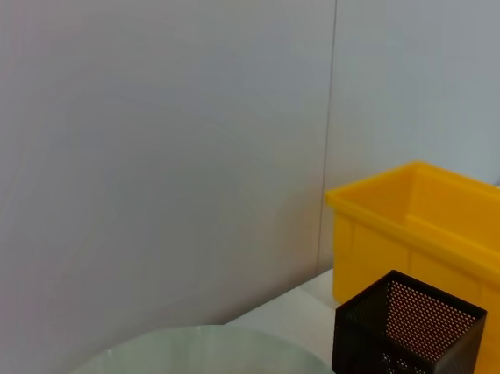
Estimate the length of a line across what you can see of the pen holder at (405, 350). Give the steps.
Real size ≈ 9.7 cm
Edge pixels: (334, 332), (474, 364)
Size in pixels = √((474 − 334)² + (364 − 332)²) = 144 px
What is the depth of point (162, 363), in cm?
39.7
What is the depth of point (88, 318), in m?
0.418
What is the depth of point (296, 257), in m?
0.567
